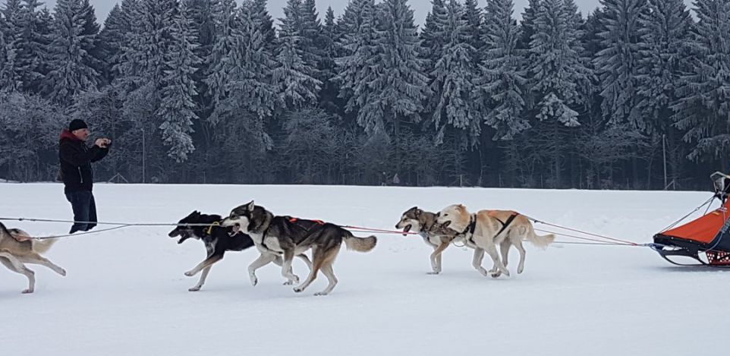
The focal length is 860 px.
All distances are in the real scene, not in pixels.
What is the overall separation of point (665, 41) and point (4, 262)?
45.3m

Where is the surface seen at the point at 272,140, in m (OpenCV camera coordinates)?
(-5.41, -2.17, 50.27)

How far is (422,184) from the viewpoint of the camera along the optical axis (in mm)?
48107

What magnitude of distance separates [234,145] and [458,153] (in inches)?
516

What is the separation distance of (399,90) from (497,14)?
7056 mm

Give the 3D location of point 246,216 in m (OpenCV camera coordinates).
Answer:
(-1.21, 0.39, 8.70)

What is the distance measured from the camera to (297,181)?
163 feet

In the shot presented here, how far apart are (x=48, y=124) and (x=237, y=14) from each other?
12408mm

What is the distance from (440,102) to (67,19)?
2253cm

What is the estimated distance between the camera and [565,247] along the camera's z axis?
14.1 m

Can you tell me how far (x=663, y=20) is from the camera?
48.5 meters

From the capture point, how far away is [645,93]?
48.0m

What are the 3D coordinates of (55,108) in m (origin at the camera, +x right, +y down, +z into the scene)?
(-17.84, -4.03, 49.17)

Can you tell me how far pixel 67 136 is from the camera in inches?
432

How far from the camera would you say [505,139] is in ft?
164

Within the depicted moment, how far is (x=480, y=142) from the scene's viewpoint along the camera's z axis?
172 feet

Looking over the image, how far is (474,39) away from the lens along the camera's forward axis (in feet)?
173

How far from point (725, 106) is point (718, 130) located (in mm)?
1754
